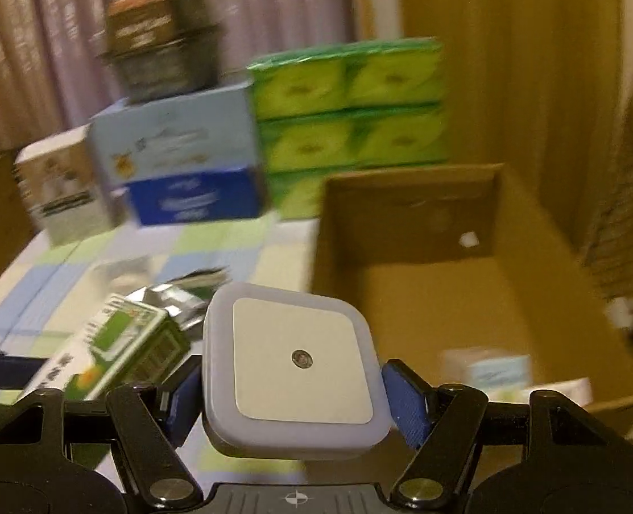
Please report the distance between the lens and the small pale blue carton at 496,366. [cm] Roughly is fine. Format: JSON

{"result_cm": 26}

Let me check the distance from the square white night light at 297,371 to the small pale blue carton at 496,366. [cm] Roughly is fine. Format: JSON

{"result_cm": 20}

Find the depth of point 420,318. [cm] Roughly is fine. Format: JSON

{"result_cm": 46}

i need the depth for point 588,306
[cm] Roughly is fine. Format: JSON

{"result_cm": 27}

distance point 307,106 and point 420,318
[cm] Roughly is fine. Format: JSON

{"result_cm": 32}

